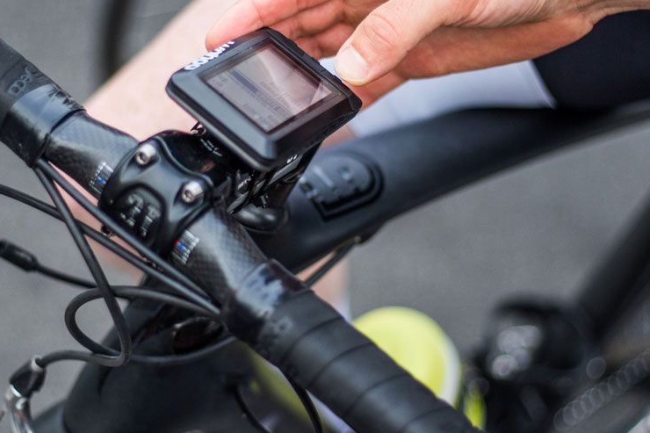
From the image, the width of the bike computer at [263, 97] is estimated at 2.3 in.
